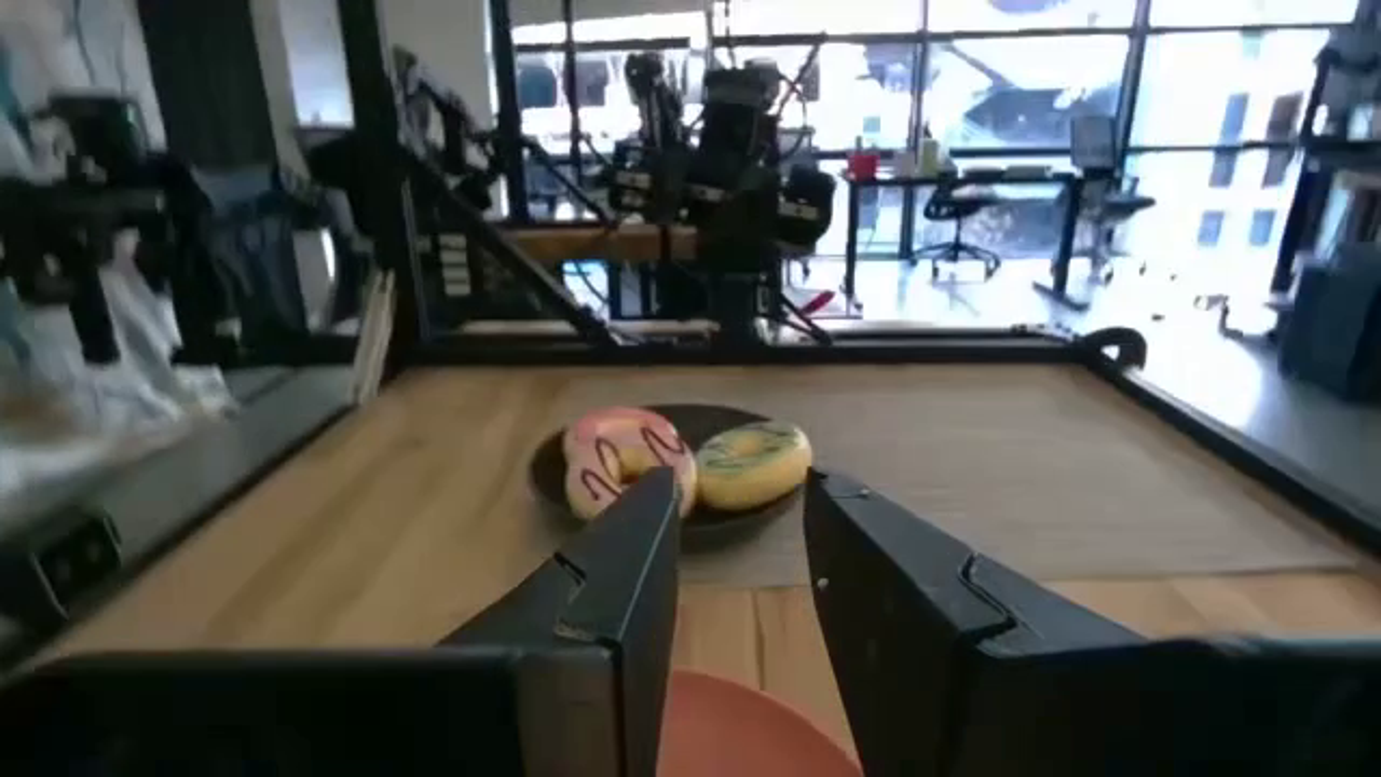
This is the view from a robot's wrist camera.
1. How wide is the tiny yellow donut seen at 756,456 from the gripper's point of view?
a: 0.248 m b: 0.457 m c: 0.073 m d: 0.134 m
c
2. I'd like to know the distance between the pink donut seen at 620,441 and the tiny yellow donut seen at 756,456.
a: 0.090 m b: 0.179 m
a
